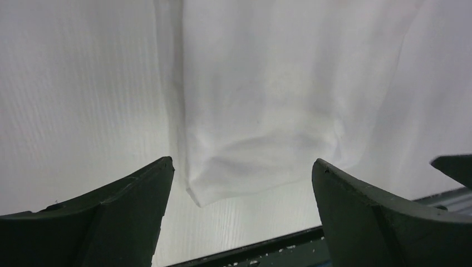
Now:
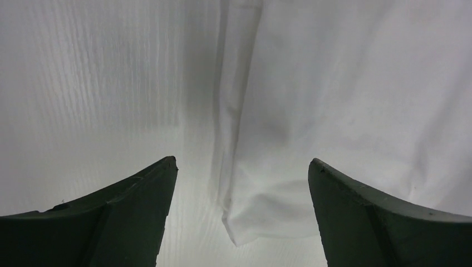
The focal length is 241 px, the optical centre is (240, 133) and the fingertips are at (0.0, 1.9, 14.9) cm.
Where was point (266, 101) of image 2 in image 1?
[202, 75]
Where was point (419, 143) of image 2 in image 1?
[333, 97]
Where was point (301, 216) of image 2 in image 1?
[255, 172]
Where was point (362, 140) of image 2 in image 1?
[286, 97]
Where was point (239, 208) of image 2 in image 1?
[196, 171]
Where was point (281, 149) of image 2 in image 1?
[222, 114]
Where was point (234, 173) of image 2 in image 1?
[187, 139]
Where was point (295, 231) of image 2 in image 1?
[252, 186]
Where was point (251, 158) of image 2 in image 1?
[199, 125]
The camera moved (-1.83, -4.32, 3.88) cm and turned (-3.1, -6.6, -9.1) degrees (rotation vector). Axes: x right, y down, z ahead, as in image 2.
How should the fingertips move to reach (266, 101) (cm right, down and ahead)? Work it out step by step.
Match in image 1: (202, 75)
Lens distortion: small
Without the rotation = (202, 75) rotated by (3.1, 6.6, 9.1) degrees = (240, 59)
Shift in y = 59 - 101 = -42 px
Pixels from centre = 59 - 133 = -74 px
Depth = (focal length * move down - pixels from centre * move ahead) / shift = (241 * (-4.32) - (-74) * 3.88) / (-42) = (-1041.12 - (-287.12)) / (-42) = -754 / (-42) = 18.0 cm
Right of the camera = (x - centre x) * depth / focal length = (266 - 240) * 18.0 / 241 = 1.9 cm
Down from the camera = (y - centre y) * depth / focal length = (101 - 133) * 18.0 / 241 = -2.4 cm
From the fingertips = (right, down, depth) - fingertips = (1.9, -2.4, 18.0) - (0.0, 1.9, 14.9) = (1.9, -4.3, 3.1) cm
If I closed now, would that point be between the fingertips? no
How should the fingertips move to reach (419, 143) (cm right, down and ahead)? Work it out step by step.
Match in image 1: (333, 97)
Lens distortion: small
Without the rotation = (333, 97) rotated by (3.1, 6.6, 9.1) degrees = (373, 100)
Shift in x = 373 - 419 = -46 px
Pixels from centre = 373 - 240 = 133 px
Depth = (focal length * move right - pixels from centre * move ahead) / shift = (241 * (-1.83) - 133 * 3.88) / (-46) = (-441.03 - 516.04) / (-46) = -957.07 / (-46) = 20.8 cm
Right of the camera ≈ 15.7 cm
Down from the camera ≈ 0.9 cm
From the fingertips = (right, down, depth) - fingertips = (15.7, 0.9, 20.8) - (0.0, 1.9, 14.9) = (15.7, -1.0, 5.9) cm
If I closed now, would that point be between the fingertips? no
